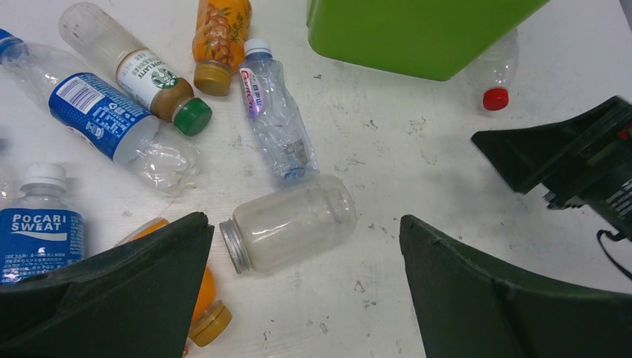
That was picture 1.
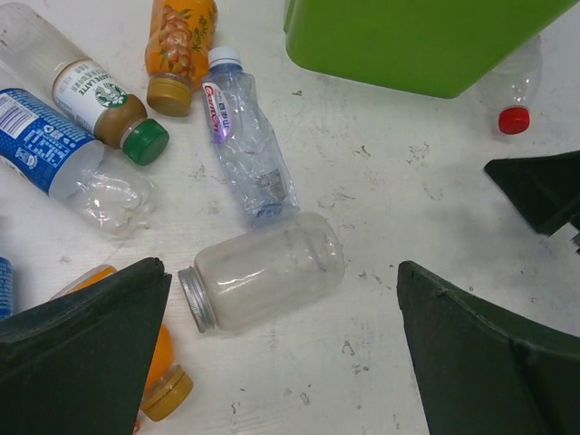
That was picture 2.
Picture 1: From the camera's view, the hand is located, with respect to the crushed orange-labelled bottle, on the right.
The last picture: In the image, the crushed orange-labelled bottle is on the left.
